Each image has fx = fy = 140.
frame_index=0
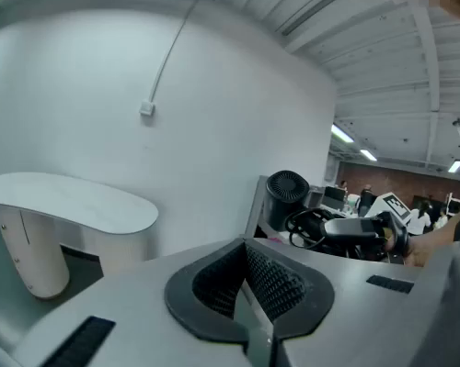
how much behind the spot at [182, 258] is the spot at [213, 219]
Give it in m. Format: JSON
{"answer_m": 1.134}
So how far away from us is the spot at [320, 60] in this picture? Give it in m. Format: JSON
{"answer_m": 1.103}
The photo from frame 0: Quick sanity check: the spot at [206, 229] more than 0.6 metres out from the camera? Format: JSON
{"answer": true}
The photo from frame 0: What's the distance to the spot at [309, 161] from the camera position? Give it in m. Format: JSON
{"answer_m": 1.431}
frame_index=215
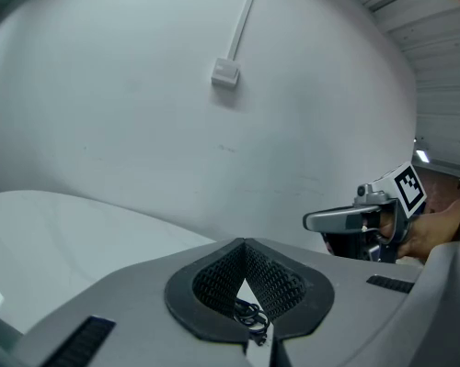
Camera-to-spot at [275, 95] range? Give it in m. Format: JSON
{"answer_m": 0.463}
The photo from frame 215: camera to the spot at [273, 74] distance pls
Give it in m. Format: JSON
{"answer_m": 0.435}
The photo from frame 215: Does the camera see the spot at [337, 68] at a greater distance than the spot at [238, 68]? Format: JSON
{"answer": true}
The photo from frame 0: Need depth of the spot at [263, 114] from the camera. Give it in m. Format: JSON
{"answer_m": 1.116}
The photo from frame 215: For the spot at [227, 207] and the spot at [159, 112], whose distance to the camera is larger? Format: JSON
{"answer": "spot at [227, 207]"}
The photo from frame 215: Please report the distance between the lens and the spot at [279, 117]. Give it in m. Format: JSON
{"answer_m": 0.492}
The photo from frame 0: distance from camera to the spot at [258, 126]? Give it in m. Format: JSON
{"answer_m": 1.129}
